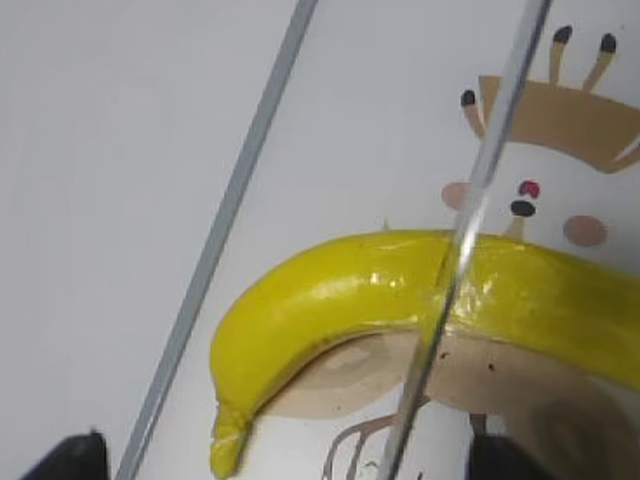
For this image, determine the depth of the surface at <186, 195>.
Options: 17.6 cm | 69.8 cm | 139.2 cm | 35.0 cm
35.0 cm
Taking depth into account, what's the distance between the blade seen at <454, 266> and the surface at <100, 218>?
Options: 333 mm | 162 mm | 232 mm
162 mm
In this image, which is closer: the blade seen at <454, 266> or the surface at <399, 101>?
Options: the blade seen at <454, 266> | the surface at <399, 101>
the blade seen at <454, 266>
